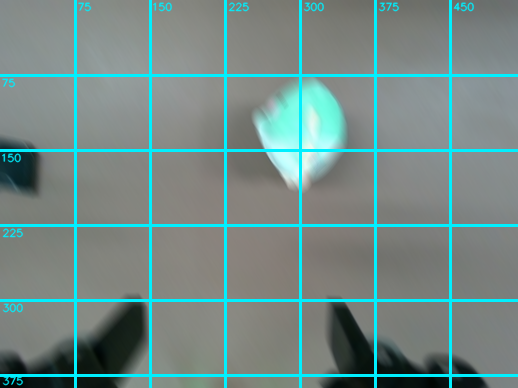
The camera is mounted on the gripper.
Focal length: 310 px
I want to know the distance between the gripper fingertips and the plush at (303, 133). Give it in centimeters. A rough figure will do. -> Approximately 27 centimeters.
